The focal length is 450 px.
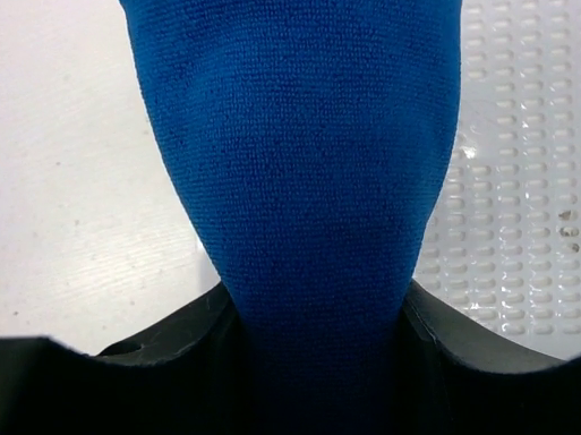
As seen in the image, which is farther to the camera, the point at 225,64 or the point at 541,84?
the point at 541,84

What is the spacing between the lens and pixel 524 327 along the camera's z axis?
0.826 feet

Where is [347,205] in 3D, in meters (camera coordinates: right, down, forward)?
(0.012, -0.002, 0.090)

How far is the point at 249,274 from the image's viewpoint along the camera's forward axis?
0.310ft

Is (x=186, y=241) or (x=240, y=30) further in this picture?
(x=186, y=241)

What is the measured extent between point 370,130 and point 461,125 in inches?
7.56

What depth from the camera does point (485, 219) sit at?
256 mm

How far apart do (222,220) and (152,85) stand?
32 millimetres

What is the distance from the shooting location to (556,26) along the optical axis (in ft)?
0.80

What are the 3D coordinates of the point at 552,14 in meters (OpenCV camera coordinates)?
(0.152, -0.119, 0.245)

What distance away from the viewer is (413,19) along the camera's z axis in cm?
9.0

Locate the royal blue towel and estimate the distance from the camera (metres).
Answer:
(293, 126), 0.087 metres

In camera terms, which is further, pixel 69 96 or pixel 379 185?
pixel 69 96

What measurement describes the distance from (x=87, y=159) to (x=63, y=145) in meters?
0.02

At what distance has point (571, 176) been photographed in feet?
0.81

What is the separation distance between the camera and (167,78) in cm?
9.3

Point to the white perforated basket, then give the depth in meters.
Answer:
(543, 160), 0.248 meters

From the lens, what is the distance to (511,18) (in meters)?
0.25

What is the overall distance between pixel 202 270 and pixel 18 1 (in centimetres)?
22.2
